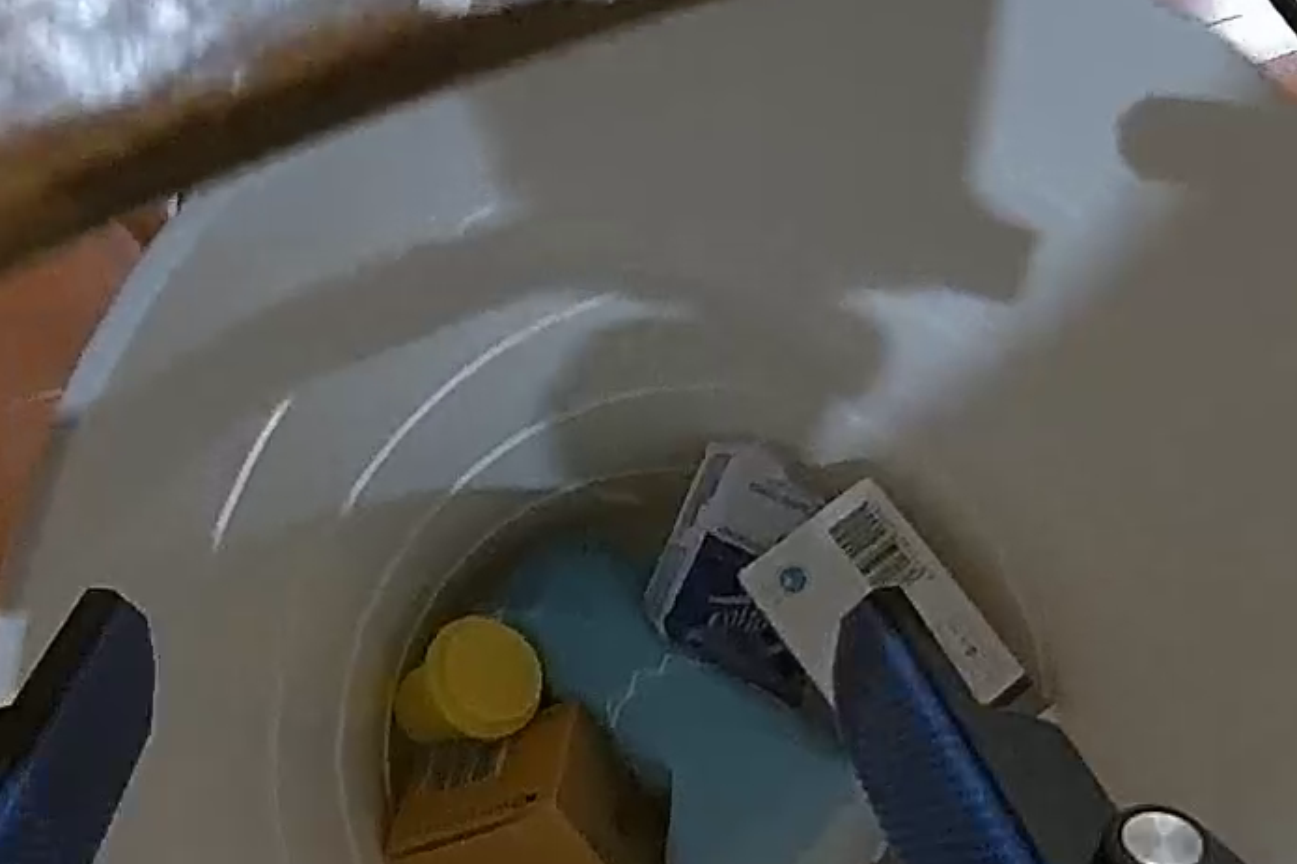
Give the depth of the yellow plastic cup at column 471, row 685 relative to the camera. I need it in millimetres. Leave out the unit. 294
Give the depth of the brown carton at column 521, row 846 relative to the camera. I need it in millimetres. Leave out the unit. 278
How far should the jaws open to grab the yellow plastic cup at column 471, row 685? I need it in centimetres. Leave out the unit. 3.7
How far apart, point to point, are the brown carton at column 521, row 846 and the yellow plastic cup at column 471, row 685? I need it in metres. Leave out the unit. 0.045
